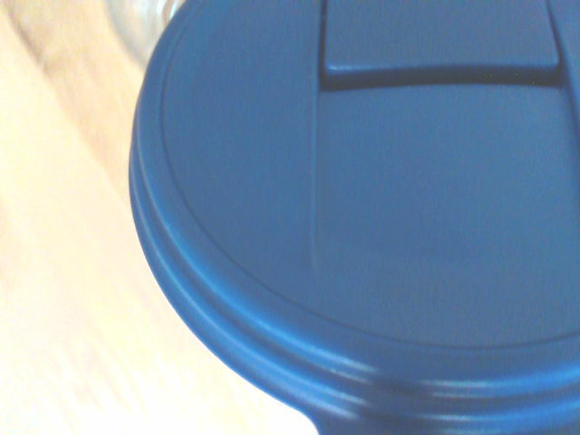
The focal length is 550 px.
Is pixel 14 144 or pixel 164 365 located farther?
pixel 164 365

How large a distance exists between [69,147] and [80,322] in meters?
0.116

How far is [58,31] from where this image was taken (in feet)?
1.017

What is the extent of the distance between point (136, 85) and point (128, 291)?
133mm

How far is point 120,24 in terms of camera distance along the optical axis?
31.4cm

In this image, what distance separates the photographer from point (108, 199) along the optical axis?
34.4 centimetres

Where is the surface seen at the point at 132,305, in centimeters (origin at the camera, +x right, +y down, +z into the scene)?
(-10.4, 5.8, 36.7)

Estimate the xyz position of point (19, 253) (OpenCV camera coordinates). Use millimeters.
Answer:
(-167, 21, 342)

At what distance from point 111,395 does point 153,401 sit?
2.9 centimetres

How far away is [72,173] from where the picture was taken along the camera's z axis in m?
0.335

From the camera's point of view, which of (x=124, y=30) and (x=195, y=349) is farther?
(x=195, y=349)

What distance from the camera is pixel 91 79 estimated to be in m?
0.321

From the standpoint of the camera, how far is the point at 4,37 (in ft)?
1.002

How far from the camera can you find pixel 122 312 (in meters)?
0.367

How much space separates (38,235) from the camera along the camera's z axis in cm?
34.1

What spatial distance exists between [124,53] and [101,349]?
0.193 m

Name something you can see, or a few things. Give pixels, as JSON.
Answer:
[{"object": "blue lid", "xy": [380, 207]}]
